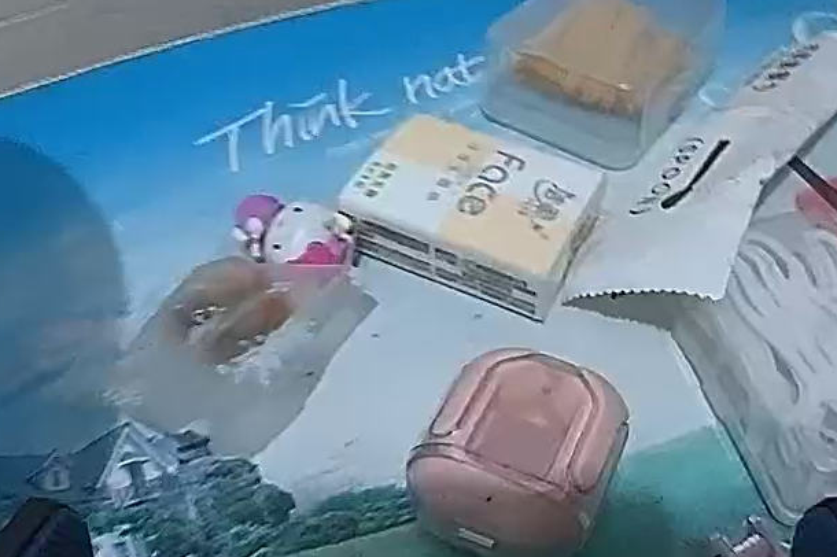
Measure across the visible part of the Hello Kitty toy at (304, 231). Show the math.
True size ≈ 3.3 cm
Endpoints: (235, 226), (349, 235)
Size in the image = √((349 - 235)² + (235 - 226)²) = 114 px
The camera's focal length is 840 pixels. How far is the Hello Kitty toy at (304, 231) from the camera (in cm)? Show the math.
Distance from the camera = focal length × true size / size in the image = 840 × 3.3 / 114 = 24.3 cm
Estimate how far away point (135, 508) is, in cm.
18.5
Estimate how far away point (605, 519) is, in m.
0.18
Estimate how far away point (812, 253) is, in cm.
21.5
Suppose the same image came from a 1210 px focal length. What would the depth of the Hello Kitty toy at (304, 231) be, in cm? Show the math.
Distance from the camera = focal length × true size / size in the image = 1210 × 3.3 / 114 = 35.0 cm
